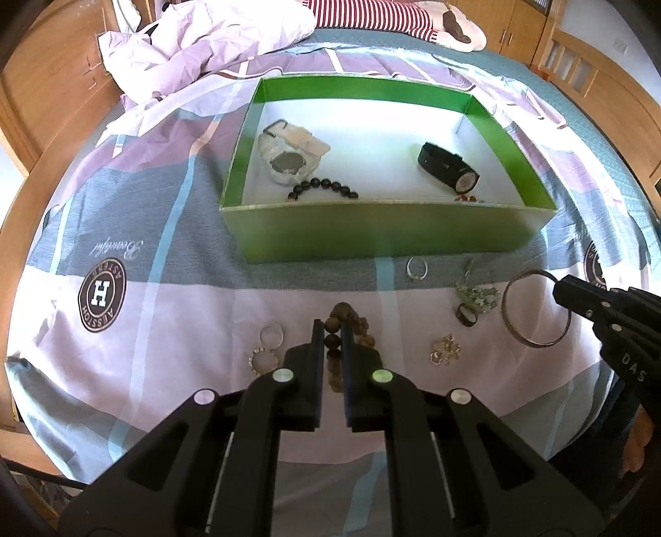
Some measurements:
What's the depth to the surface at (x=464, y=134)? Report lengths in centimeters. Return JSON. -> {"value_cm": 29.0}
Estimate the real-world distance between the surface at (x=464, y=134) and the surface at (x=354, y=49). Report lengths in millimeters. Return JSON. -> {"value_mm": 407}
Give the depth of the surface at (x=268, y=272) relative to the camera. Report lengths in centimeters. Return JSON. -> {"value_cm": 20.0}
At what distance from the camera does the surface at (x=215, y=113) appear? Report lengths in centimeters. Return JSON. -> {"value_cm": 31.7}
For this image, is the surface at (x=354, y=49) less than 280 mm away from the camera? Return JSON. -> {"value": false}
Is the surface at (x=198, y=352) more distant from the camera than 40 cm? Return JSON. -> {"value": false}
